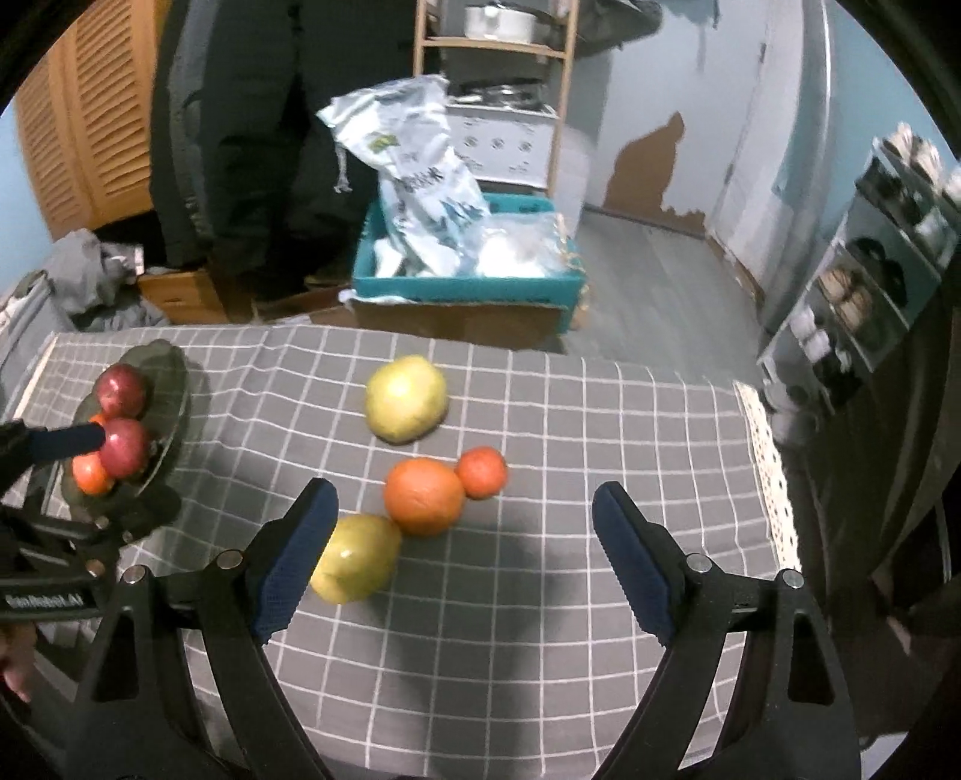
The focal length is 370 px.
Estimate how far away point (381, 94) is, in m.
0.415
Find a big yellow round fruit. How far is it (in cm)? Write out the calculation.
Location: (405, 391)
Edge pixels: (367, 420), (444, 378)
Size in the image = sqrt((444 - 367)^2 + (420 - 378)^2) = 88 px
Real size ≈ 7.5 cm
Depth = focal length * real size / size in the image = 370 * 7.5 / 88 = 31.5 cm
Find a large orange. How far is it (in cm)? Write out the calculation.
Location: (421, 488)
Edge pixels: (383, 496), (464, 496)
Size in the image = 464 - 383 = 81 px
Real size ≈ 6.2 cm
Depth = focal length * real size / size in the image = 370 * 6.2 / 81 = 28.3 cm
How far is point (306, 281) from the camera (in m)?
0.868
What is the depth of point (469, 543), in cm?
29.1
